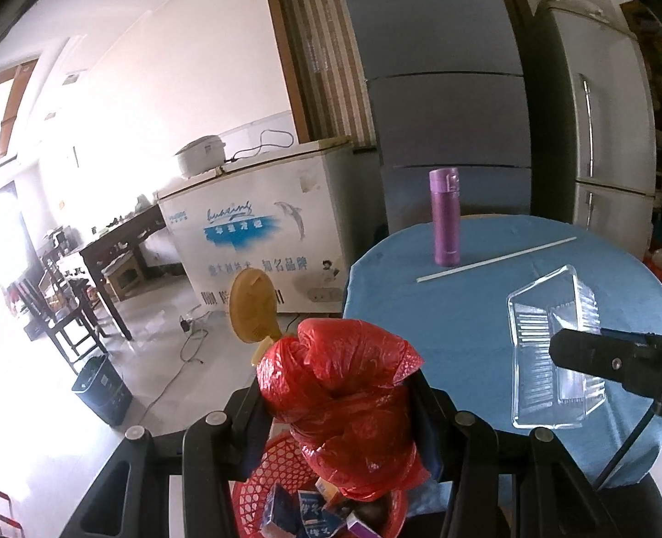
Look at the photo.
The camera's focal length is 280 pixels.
which of point (119,271) and point (144,412) does the camera see from farther away
Answer in JSON.

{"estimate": "point (119,271)"}

At which pixel can you see the blue table, and how far away, in centimetres? Answer in JSON.

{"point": [452, 308], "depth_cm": 46.3}

Where in the image can you see the crumpled red plastic bag? Answer in JSON.

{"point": [342, 400]}

what depth is the white chest freezer at (255,235) at
[centimetres] Answer in JSON.

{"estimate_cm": 129.8}

